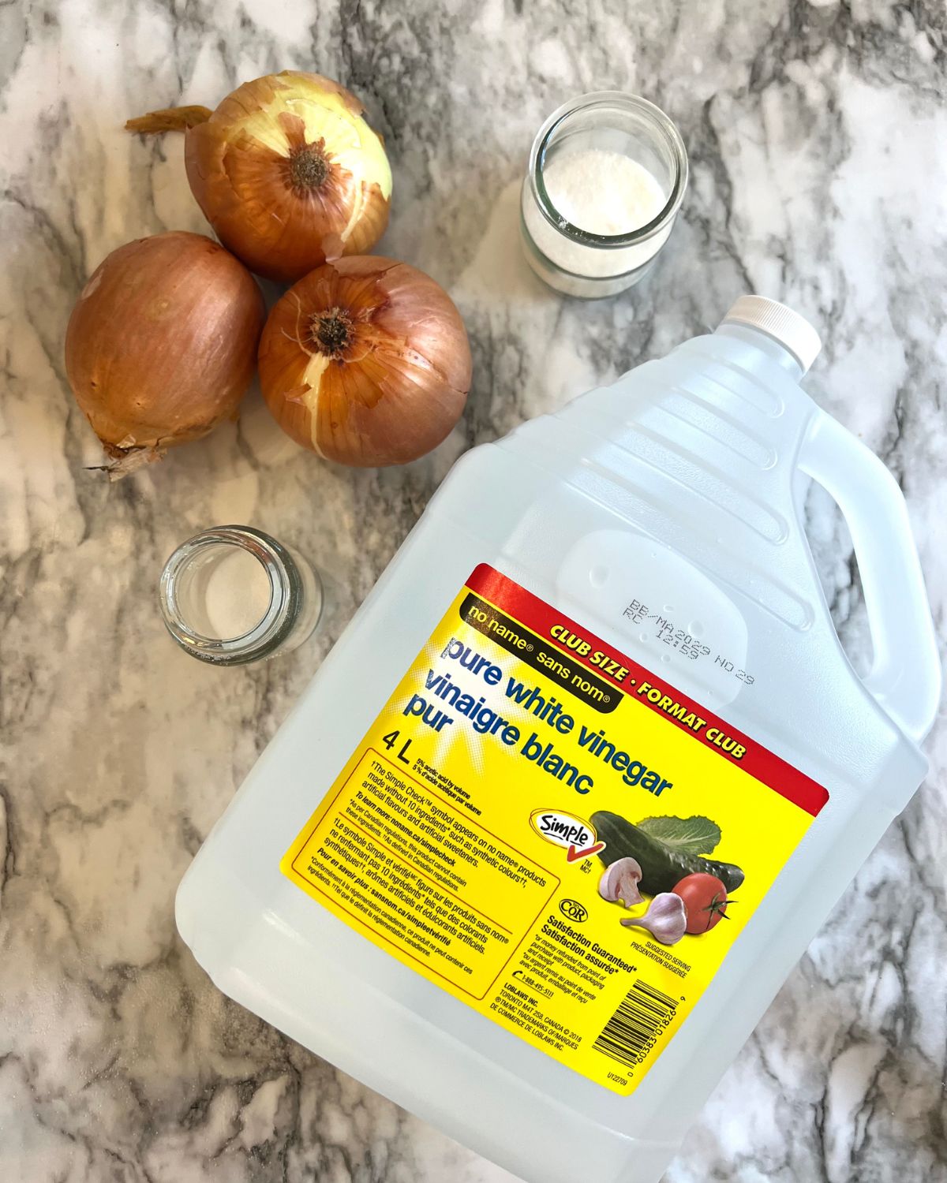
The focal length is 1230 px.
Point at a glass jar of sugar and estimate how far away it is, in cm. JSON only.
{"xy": [601, 192], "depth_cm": 50.0}
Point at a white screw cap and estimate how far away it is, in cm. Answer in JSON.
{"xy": [778, 326], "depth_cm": 46.2}
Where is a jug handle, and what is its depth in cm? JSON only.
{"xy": [881, 572], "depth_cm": 47.5}
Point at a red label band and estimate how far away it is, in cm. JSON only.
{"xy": [644, 677], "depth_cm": 43.1}
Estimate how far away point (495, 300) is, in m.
0.539
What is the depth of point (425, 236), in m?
0.539
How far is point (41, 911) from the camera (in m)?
0.528
